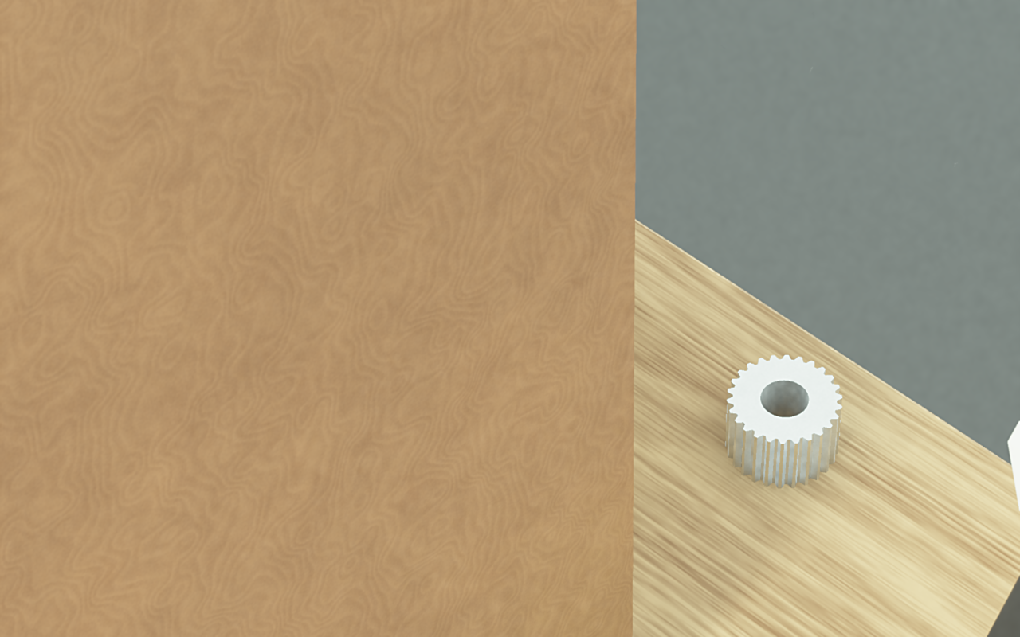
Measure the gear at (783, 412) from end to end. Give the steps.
Physical span ≈ 3.9 cm
Endpoints: (778, 487), (788, 355)
Apparent span = √((788 - 778)² + (487 - 355)²) = 132 px
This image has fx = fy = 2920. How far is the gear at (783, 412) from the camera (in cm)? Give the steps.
Distance = focal length × physical span / apparent span = 2920 × 3.9 / 132 = 86.3 cm
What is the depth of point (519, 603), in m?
0.71
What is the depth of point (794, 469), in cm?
85.2
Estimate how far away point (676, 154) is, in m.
1.81
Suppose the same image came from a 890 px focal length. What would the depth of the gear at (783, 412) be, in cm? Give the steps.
Distance = focal length × physical span / apparent span = 890 × 3.9 / 132 = 26.3 cm
